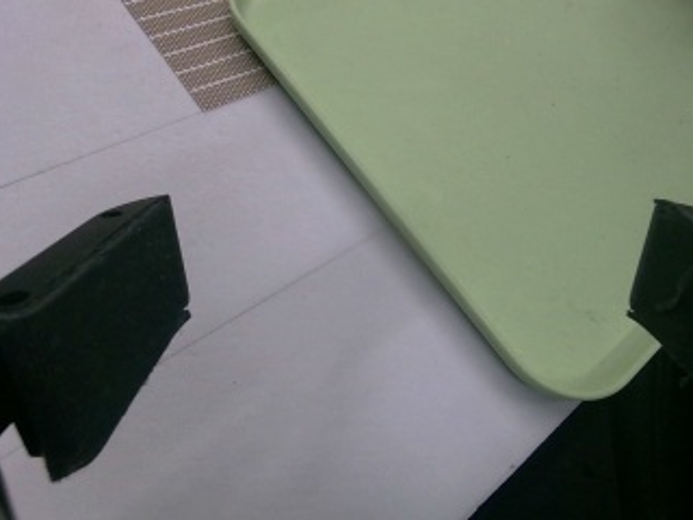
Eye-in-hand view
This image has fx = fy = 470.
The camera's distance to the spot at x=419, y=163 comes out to 22 cm.
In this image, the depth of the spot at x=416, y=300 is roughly 19 cm.
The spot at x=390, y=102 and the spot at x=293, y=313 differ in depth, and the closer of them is the spot at x=293, y=313.
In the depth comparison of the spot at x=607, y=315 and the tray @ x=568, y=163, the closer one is the spot at x=607, y=315.
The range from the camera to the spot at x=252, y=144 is 21 cm.
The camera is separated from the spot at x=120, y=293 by 7 cm.
